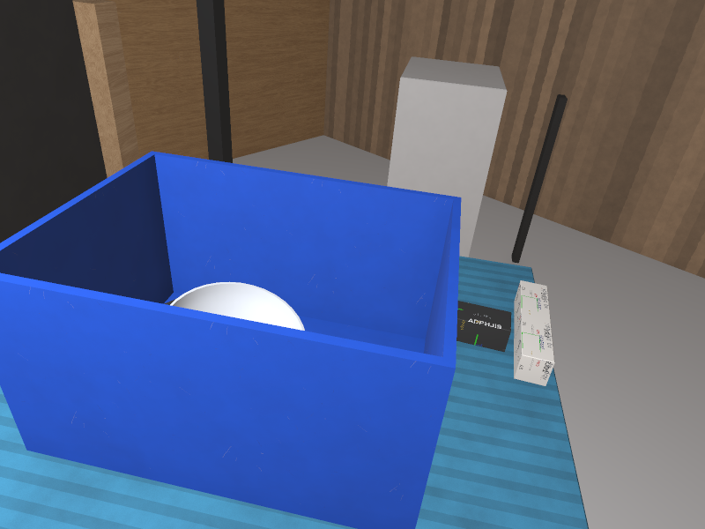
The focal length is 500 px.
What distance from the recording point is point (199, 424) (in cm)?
44.1

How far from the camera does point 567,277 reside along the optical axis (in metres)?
2.67

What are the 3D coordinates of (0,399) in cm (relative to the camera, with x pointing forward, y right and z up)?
(57.0, -39.9, -15.3)

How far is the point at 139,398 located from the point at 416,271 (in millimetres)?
363

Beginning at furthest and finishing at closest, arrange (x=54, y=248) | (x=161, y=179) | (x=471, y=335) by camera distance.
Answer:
1. (x=471, y=335)
2. (x=161, y=179)
3. (x=54, y=248)

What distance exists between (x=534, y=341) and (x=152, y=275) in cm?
52.2

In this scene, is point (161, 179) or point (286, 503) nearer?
point (286, 503)

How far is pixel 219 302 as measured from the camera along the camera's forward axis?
630 mm

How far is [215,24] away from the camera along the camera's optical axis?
2.30 meters

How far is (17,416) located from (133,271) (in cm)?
21.2

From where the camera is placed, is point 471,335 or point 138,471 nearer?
point 138,471

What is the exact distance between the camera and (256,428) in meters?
0.43

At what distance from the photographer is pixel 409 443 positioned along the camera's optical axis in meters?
0.40

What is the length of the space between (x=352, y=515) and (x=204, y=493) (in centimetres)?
14.7

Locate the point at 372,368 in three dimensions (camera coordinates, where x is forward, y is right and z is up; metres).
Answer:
(0.367, 0.014, -0.076)

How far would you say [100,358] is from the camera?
421mm

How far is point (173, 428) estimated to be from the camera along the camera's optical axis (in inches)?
17.77

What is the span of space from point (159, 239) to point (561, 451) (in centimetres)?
57.3

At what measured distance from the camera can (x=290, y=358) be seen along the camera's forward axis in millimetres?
378

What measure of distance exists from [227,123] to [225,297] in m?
2.19

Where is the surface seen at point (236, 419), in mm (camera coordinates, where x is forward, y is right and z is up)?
(427, -98, -131)

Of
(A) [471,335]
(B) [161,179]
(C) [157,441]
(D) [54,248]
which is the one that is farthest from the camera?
(A) [471,335]

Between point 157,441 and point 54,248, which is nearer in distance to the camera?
point 157,441
